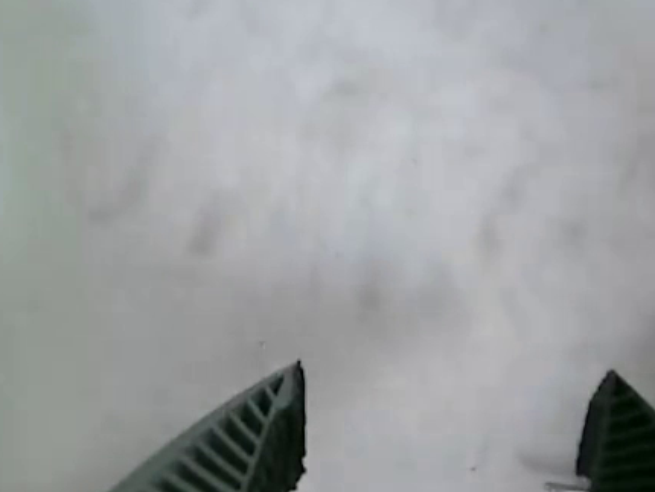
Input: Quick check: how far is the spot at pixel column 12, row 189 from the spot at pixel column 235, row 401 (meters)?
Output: 0.082 m
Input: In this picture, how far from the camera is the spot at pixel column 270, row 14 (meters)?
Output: 0.157 m
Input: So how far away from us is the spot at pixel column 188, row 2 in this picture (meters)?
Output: 0.159 m
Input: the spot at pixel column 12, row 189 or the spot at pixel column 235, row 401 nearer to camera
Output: The spot at pixel column 235, row 401
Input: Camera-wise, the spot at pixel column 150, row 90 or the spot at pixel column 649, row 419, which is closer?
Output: The spot at pixel column 649, row 419
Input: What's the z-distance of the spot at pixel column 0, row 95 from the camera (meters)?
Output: 0.162 m
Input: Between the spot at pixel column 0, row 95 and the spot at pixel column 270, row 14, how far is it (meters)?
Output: 0.065 m
